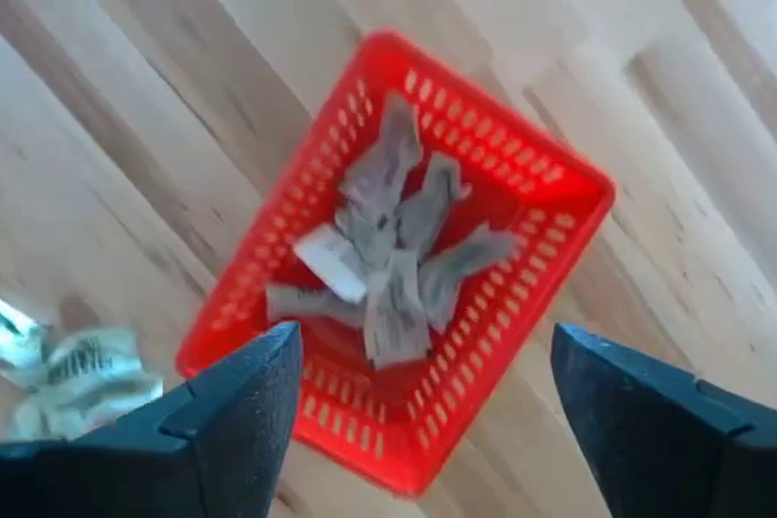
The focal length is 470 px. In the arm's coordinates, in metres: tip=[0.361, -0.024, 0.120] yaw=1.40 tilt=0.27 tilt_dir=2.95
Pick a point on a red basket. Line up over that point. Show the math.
Red basket: at (386, 417)
Going straight down, the gripper lands at: (411, 278)
Offset right in the picture ≈ -0.012 m
Offset up in the picture ≈ -0.070 m
Picture right, in the arm's axes = (cos(yaw), sin(yaw)) = (cos(1.40), sin(1.40)) = (0.170, 0.985)
Picture up, in the arm's axes = (-sin(yaw), cos(yaw)) = (-0.985, 0.170)
Move = offset right × picture right + offset up × picture up = -0.012 × (0.170, 0.985) + (-0.070) × (-0.985, 0.170) = (0.067, -0.024) m
New position = tip + move = (0.361, -0.024) + (0.067, -0.024) = (0.428, -0.048) m
Distance to move = √(0.067² + (-0.024)²) = 0.071 m
Lined up before moving (within 0.02 m)? 0.071 ≥ 0.02, so no
